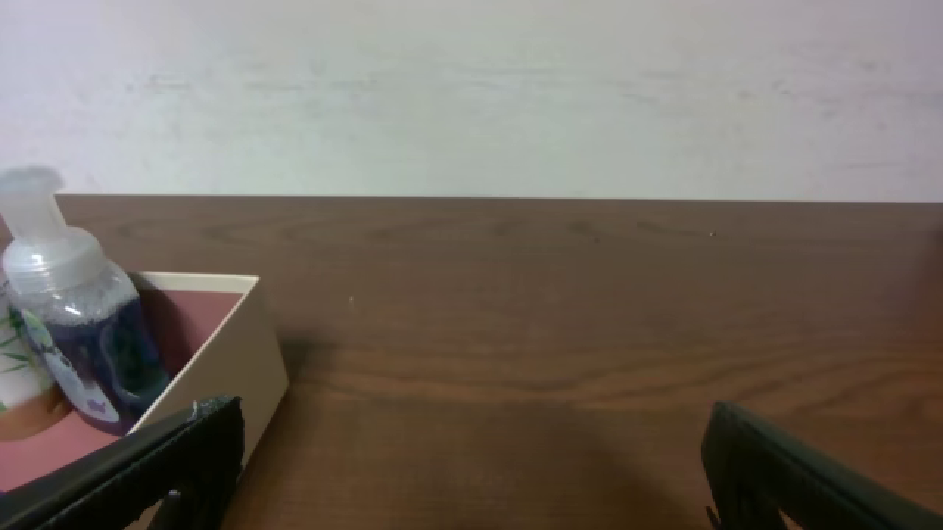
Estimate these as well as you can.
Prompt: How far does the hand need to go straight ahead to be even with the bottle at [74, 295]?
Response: About 0.146 m.

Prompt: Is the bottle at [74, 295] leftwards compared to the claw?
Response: Yes.

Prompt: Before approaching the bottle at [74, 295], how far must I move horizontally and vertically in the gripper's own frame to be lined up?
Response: Left by 0.208 m; down by 0.048 m.

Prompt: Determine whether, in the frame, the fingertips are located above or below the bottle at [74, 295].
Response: Below.

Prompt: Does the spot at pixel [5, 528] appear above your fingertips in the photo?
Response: No.

